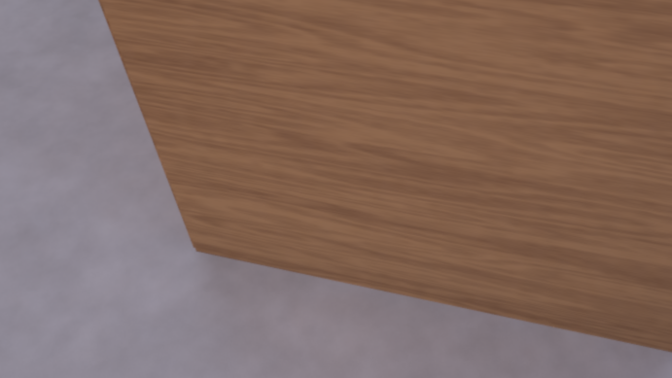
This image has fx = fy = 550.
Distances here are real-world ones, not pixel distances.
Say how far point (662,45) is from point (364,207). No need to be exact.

About 9 inches

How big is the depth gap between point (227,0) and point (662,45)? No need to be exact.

About 2 inches

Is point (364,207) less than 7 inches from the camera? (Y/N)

N

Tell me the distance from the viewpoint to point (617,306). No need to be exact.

About 16 inches

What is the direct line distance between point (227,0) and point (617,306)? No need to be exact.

About 14 inches

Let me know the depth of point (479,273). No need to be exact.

About 17 inches

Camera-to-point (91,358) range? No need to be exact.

About 18 inches

